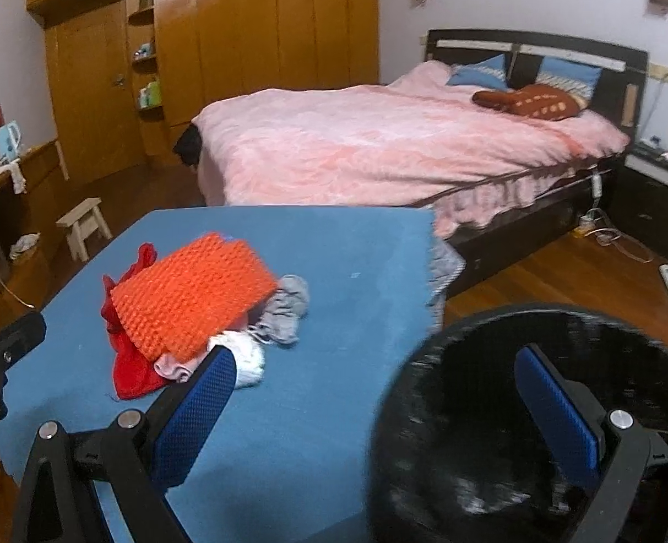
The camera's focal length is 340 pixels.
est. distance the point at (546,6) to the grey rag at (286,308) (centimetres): 246
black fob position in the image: Not found
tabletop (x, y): (347,280)
